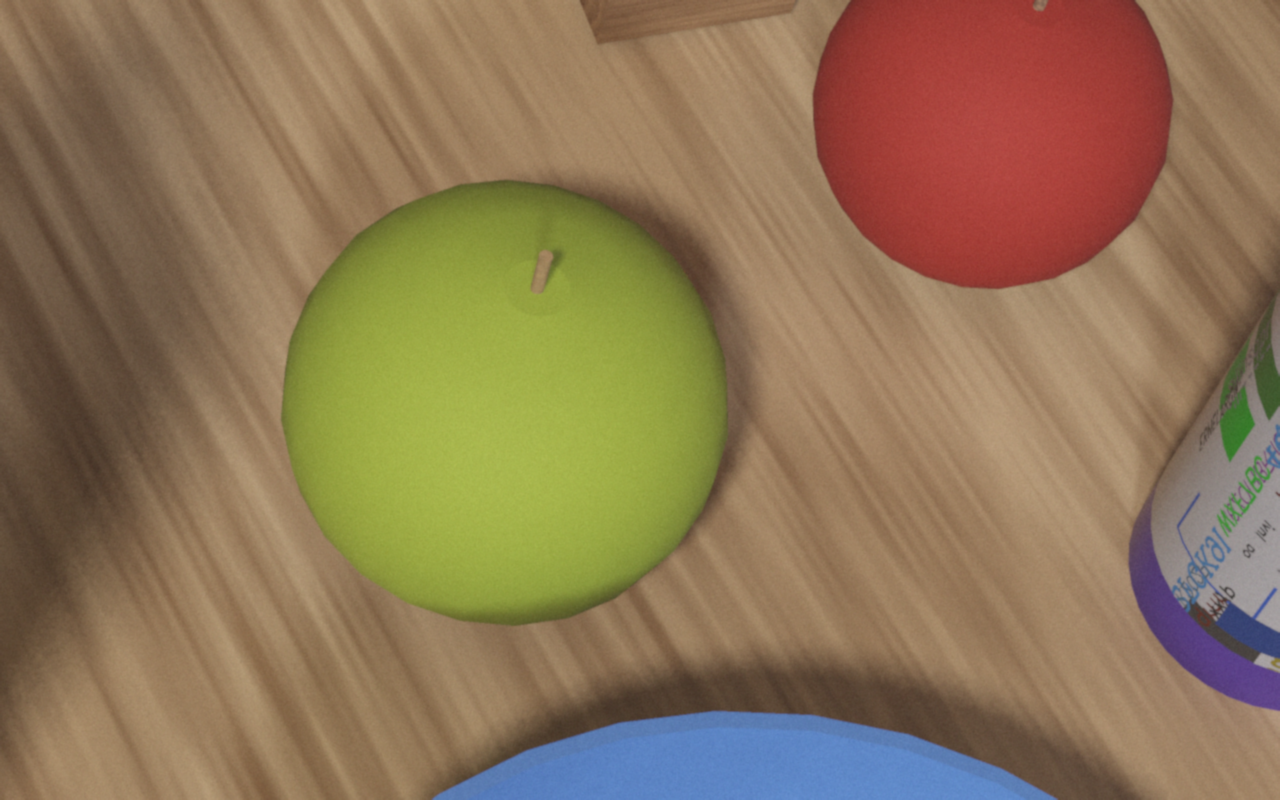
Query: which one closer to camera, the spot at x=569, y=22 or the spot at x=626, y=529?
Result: The spot at x=626, y=529.
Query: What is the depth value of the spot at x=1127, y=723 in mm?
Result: Somewhere near 611 mm.
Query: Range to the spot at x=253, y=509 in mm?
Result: It's about 601 mm away.
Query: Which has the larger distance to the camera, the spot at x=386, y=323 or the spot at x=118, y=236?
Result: The spot at x=118, y=236 is further.
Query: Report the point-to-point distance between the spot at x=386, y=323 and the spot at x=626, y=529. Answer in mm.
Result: 57 mm
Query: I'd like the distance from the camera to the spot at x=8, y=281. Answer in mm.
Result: Approximately 618 mm.
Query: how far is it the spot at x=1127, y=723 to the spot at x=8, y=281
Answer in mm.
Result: Approximately 242 mm.
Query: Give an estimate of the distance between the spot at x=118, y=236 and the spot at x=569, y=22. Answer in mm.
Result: About 117 mm apart.
